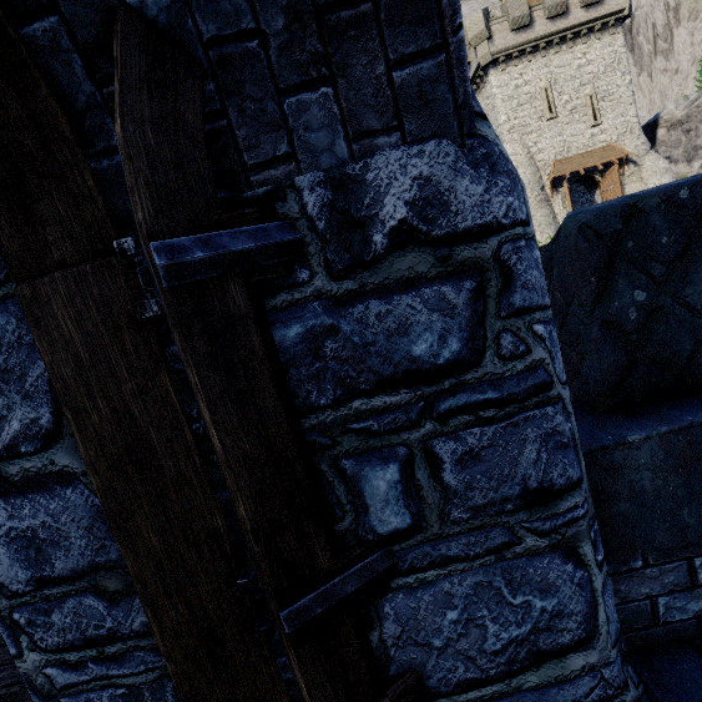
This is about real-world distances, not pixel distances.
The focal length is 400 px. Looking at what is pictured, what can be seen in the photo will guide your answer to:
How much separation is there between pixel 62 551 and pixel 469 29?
38.3m

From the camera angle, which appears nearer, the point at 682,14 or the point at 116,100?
the point at 116,100

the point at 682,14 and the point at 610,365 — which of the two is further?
the point at 682,14

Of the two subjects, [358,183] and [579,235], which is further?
[579,235]

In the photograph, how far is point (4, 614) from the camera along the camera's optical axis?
1561mm

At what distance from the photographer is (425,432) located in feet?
4.50

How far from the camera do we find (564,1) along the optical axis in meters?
28.4

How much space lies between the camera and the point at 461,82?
1.21m

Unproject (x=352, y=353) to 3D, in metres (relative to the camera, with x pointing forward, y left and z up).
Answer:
(1.34, -0.01, -0.01)

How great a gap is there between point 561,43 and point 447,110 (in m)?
38.9

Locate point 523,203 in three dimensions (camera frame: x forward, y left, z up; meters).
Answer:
(1.32, -0.57, 0.48)

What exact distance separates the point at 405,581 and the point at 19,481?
4.81 feet

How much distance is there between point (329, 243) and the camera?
130 cm

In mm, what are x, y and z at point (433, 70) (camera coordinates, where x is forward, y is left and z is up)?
(1199, -245, 831)

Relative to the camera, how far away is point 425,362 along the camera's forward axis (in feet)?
4.39

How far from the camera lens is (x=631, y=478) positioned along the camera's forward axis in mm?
1682

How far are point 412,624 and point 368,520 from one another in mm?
448

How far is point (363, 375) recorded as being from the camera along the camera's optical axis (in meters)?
1.35

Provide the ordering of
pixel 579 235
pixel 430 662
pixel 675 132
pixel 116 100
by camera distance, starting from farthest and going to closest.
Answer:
pixel 675 132, pixel 579 235, pixel 430 662, pixel 116 100

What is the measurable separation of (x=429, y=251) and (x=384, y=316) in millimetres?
252

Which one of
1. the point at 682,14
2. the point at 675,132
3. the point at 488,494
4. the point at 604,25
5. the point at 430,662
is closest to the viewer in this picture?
the point at 488,494

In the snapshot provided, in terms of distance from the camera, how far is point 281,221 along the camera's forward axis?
1.30 meters

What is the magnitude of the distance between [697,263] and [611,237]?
414 millimetres
